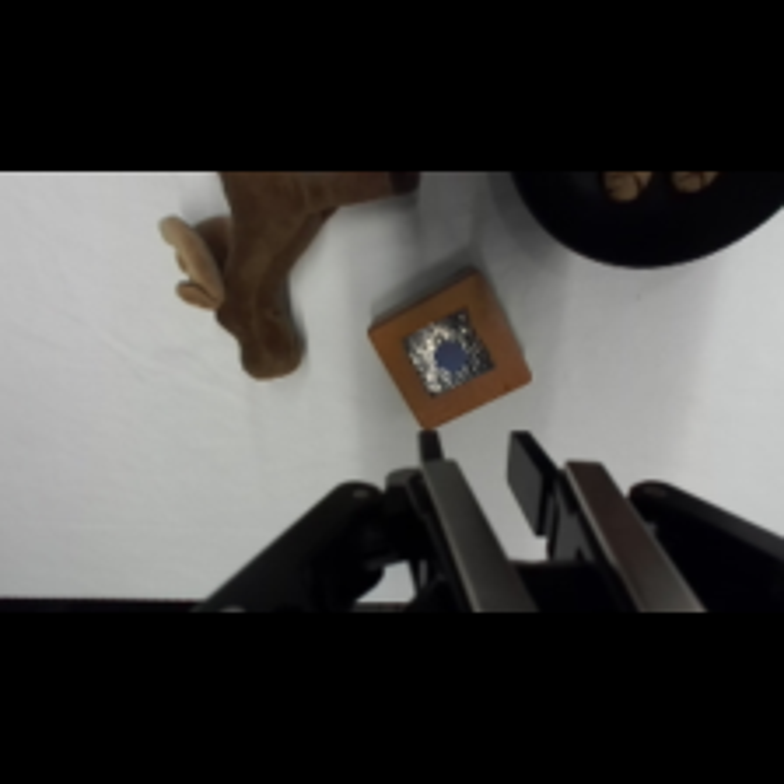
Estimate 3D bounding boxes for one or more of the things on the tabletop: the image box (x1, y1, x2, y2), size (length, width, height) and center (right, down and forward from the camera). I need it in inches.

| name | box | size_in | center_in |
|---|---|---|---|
| brown moose plush toy | [161, 172, 420, 382] | [6.4, 4.5, 2.2] | [-3.0, -4.2, 11.6] |

